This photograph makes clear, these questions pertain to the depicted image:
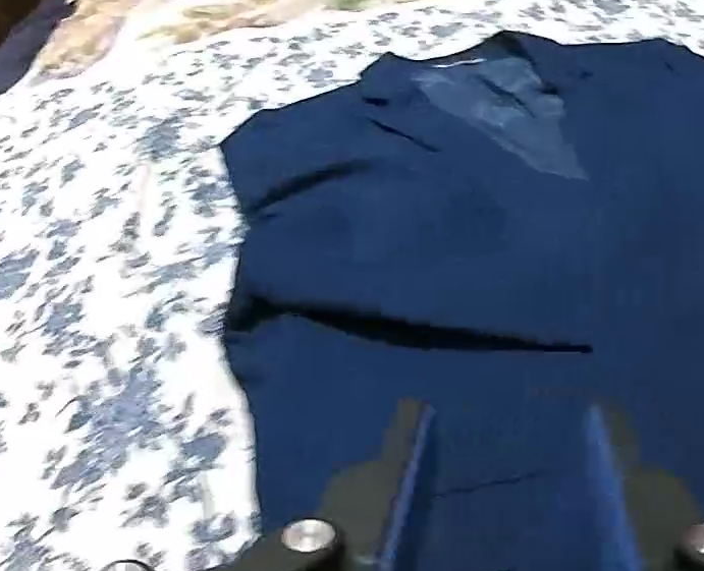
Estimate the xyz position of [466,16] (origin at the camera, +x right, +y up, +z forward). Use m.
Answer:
(0.125, 0.323, 0.699)

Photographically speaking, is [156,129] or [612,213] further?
[156,129]

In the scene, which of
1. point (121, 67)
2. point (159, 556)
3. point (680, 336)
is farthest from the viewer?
point (121, 67)

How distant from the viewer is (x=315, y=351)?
0.295 metres

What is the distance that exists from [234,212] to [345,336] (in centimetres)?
16.3

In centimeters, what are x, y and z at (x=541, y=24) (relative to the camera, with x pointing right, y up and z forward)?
(20.1, 29.4, 63.8)

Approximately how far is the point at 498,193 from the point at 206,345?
20.2 cm

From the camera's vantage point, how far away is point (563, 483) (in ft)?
0.694

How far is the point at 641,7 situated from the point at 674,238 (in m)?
0.478

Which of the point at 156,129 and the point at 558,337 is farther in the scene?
the point at 156,129

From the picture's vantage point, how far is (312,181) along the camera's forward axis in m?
0.396

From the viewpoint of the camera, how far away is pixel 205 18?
852mm

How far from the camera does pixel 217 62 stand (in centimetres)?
66.8

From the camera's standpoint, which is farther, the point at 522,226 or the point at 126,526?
the point at 522,226

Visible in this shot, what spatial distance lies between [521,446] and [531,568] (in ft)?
0.182

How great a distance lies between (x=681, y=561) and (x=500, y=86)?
1.636 feet

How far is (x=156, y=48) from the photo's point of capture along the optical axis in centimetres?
77.9

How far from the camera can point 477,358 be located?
275mm

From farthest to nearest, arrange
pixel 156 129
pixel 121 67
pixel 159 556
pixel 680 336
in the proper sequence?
pixel 121 67 > pixel 156 129 > pixel 680 336 > pixel 159 556

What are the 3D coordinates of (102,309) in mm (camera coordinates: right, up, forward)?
(-155, -15, 365)

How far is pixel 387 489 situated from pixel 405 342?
0.201 meters

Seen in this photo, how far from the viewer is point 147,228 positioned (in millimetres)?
421

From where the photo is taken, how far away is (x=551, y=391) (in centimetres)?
25.1
